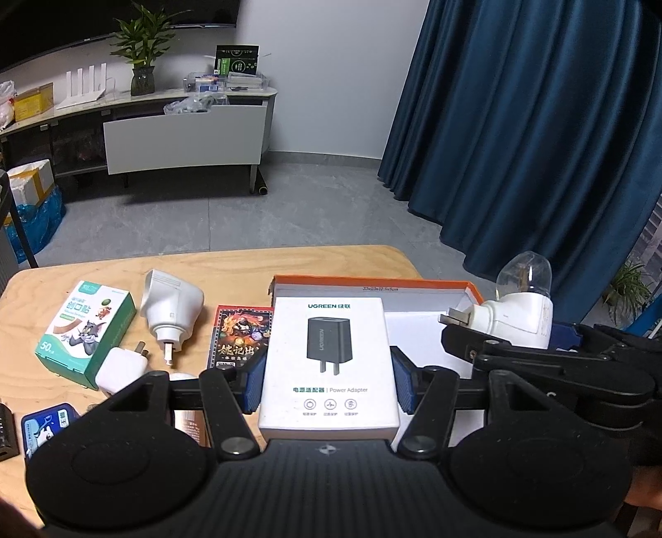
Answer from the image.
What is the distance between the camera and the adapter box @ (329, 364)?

~11.9 centimetres.

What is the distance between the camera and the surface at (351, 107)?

~146.5 centimetres.

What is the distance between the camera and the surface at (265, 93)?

~104.6 centimetres.

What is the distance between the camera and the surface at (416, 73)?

~123.6 centimetres.

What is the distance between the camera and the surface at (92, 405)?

~17.4 centimetres.

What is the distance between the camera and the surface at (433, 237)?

~133.8 centimetres.

